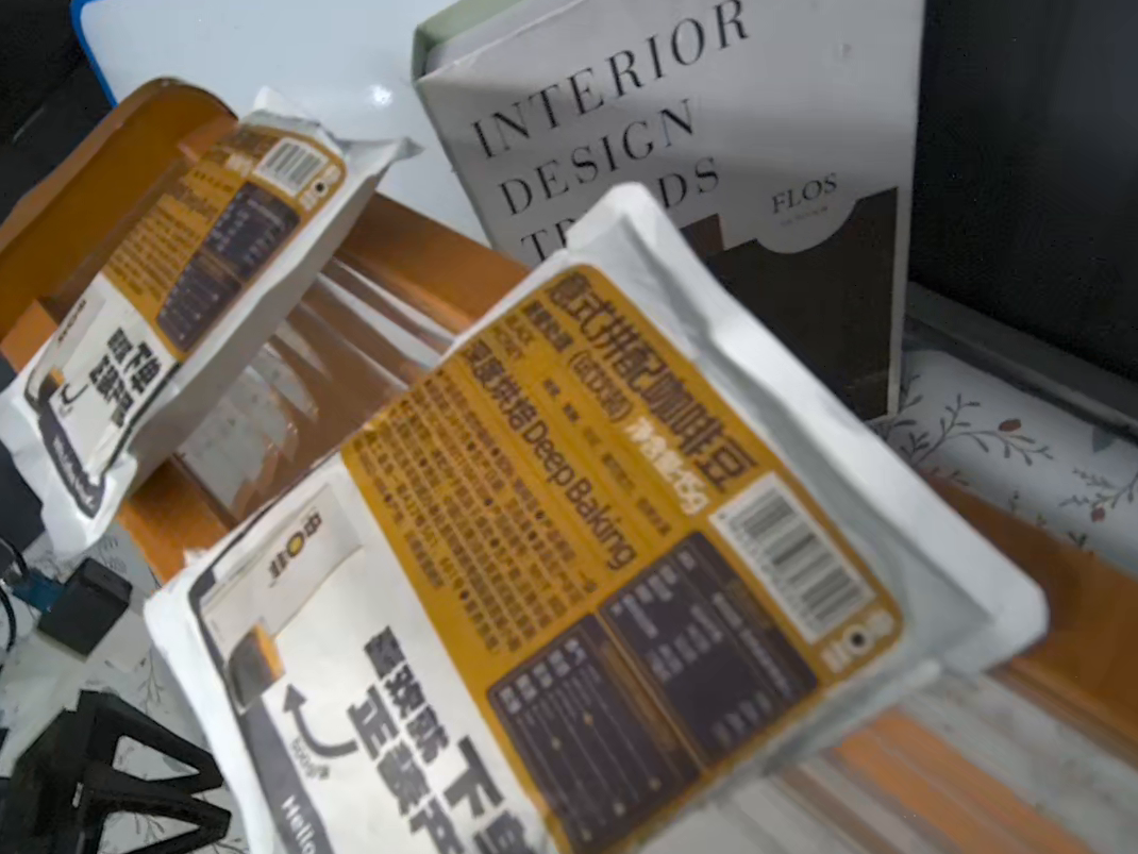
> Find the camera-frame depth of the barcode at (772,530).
About 0.093 m from the camera.
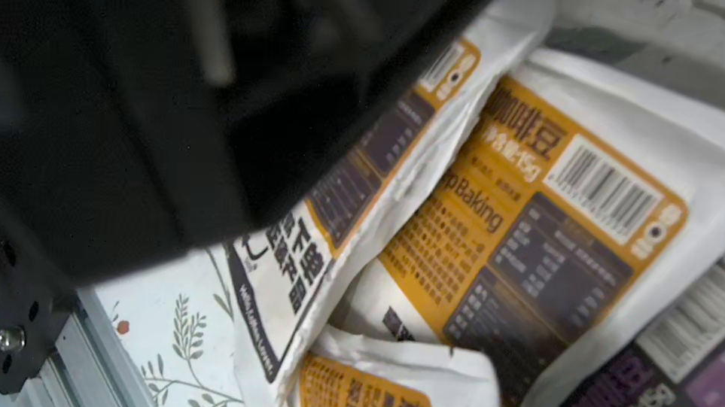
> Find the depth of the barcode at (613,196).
About 0.103 m from the camera.
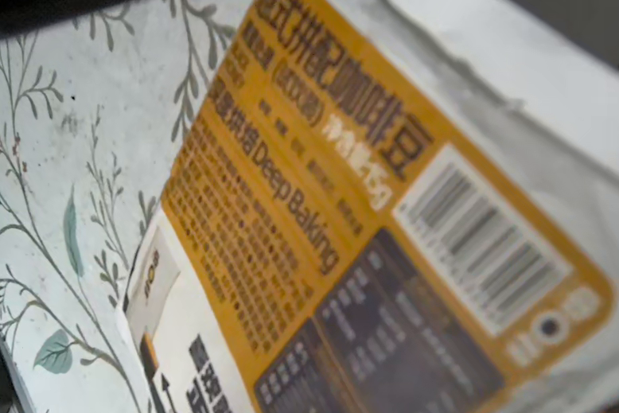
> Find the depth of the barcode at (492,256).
About 0.073 m from the camera.
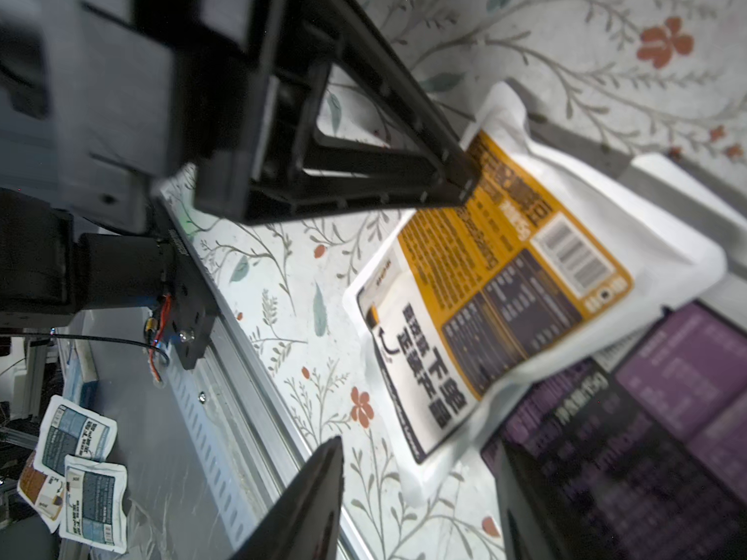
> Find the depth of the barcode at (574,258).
About 0.102 m from the camera.
